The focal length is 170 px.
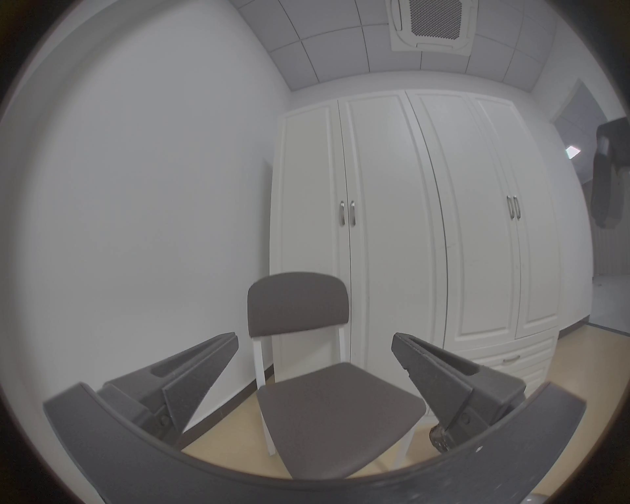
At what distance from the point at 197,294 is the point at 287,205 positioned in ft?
1.92

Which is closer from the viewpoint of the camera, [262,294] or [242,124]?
[262,294]

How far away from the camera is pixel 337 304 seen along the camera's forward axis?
62.8cm

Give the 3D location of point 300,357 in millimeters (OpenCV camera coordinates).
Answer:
(-71, 502, 732)

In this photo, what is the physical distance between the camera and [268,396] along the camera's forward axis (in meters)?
0.39

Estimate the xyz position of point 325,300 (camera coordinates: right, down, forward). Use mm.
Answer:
(37, 174, 604)

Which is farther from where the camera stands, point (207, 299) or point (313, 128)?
point (313, 128)

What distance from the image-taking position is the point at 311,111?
2.693 ft

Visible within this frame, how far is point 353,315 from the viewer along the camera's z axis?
67.5 cm

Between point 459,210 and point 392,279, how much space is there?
0.41 meters

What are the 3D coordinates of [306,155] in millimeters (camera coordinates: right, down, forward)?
(-42, -499, 803)

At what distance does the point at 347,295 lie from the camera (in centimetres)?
66.7

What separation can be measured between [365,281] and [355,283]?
4.1 cm

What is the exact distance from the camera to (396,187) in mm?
652

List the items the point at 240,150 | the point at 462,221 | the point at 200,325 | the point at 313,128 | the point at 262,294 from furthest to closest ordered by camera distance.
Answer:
the point at 240,150 > the point at 313,128 > the point at 200,325 > the point at 462,221 > the point at 262,294

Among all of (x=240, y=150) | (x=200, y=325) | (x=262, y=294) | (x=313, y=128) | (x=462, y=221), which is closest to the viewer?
(x=262, y=294)

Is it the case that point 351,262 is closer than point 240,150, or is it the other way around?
point 351,262

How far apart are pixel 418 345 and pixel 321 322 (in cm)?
54.8

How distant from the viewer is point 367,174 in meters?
0.70

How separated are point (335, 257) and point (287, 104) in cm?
178.6

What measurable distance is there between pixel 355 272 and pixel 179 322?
75.5 centimetres

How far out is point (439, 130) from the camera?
1.934ft

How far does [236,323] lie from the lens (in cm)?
82.9
